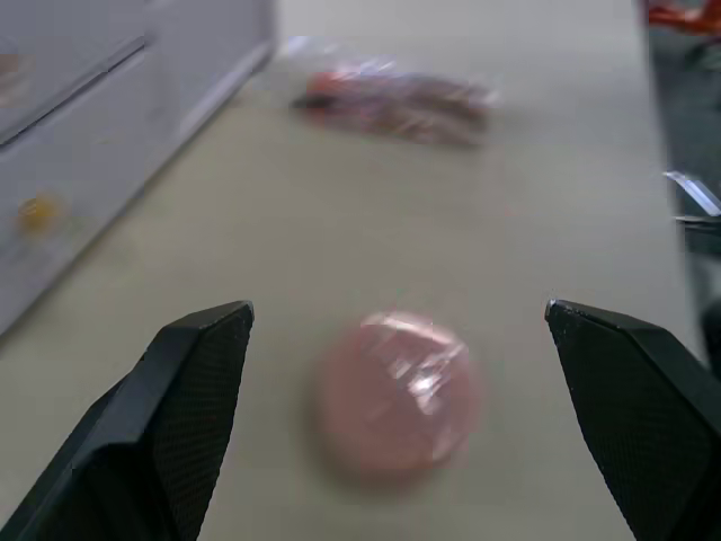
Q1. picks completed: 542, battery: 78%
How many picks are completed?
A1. 542 picks are completed.

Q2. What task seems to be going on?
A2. Picking up a wrapped item

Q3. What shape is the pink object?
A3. Round

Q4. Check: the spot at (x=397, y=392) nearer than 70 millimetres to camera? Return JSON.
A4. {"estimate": false}

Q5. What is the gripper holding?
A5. The gripper isn't holding anything.

